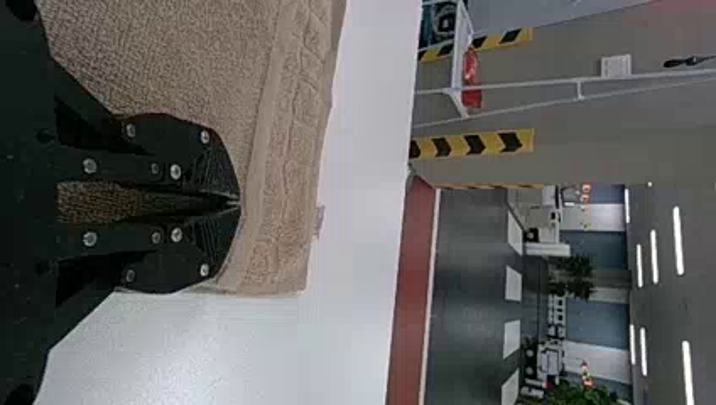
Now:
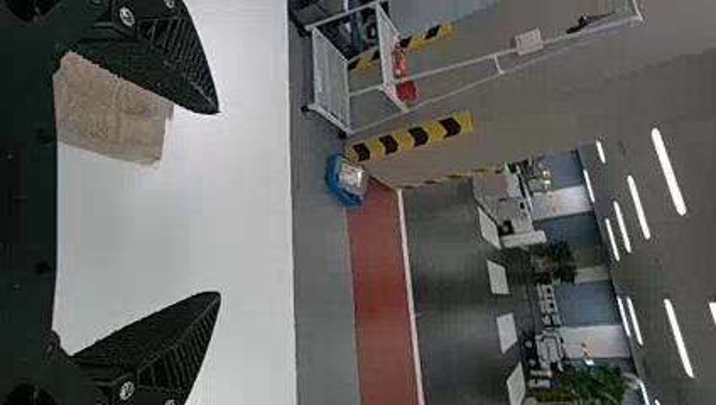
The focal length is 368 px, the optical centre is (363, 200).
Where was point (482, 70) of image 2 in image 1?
[559, 91]
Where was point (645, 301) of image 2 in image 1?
[661, 337]
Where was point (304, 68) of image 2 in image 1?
hidden
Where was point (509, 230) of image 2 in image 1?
[534, 237]
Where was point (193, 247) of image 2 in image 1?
[317, 374]
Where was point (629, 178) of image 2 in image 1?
[674, 209]
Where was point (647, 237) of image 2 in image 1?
[679, 273]
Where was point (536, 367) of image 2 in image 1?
[532, 376]
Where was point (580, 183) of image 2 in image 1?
[618, 201]
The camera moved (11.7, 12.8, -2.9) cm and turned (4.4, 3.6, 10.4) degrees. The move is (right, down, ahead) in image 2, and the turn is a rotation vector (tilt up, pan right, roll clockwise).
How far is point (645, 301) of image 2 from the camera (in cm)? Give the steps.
In image 1: (661, 337)
Lens distortion: small
Corrected for the turn = (661, 337) rotated by (-4.4, -3.6, -10.4) degrees = (653, 309)
Parallax in x = 653 − 645 = 8 px, too small to triangulate
Depth by eye ≈ 806.1 cm
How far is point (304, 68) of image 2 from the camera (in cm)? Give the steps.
In image 1: hidden, so can't triangulate
Depth by eye ≈ 214.9 cm
